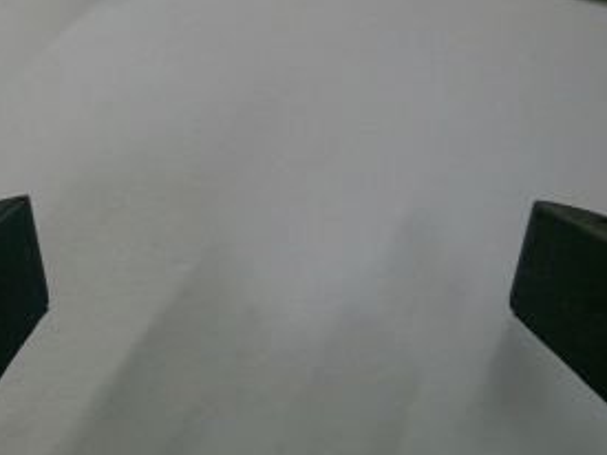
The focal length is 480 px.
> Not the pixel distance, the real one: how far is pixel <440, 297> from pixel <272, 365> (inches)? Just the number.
1.9
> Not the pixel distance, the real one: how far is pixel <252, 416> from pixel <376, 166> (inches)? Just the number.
3.1
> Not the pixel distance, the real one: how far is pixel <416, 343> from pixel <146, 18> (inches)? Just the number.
6.0
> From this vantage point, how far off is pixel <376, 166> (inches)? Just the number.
5.8
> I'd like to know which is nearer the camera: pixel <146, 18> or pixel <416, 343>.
pixel <416, 343>
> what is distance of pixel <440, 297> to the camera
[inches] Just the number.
5.1
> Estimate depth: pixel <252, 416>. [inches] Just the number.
4.5
